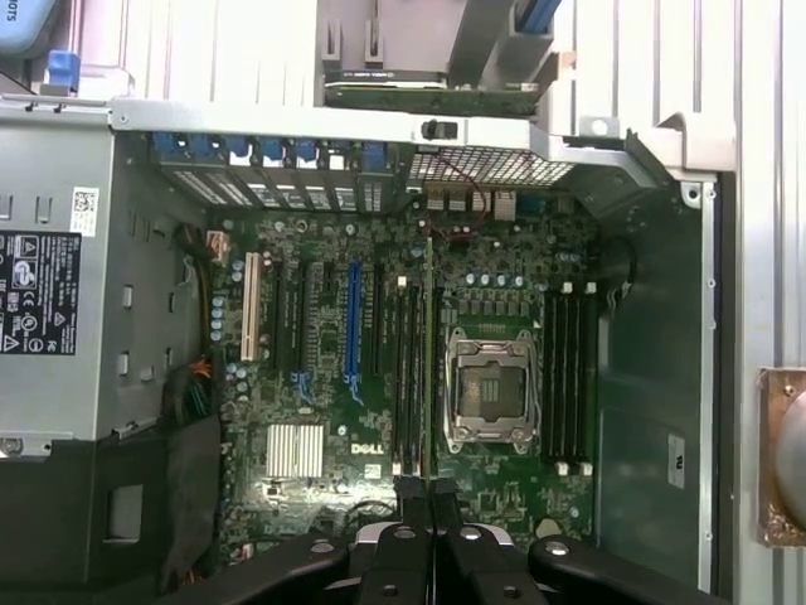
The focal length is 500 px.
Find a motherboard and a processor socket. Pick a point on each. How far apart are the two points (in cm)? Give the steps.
Motherboard: pixel (328, 378), depth ≈ 40.4 cm
Processor socket: pixel (485, 391), depth ≈ 40.8 cm
Gap in the image plane ≈ 12.9 cm
Depth gap = 40.8 − 40.4 = 0.4 cm
Straight-line distance = √(gap in the image plane² + depth gap²) = √(12.9² + 0.4²) = 12.9 cm
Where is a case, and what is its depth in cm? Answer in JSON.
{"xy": [655, 378], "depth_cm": 33.2}
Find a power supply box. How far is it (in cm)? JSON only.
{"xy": [51, 303], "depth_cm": 25.4}
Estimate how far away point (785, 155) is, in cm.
45.9
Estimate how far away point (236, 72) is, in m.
0.431
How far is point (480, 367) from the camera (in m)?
0.408
